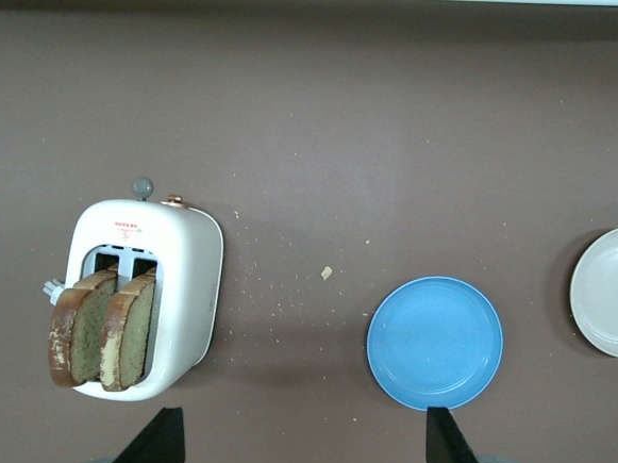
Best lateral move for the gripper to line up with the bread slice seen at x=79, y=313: left.
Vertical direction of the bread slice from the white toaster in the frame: down
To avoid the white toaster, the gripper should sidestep right.
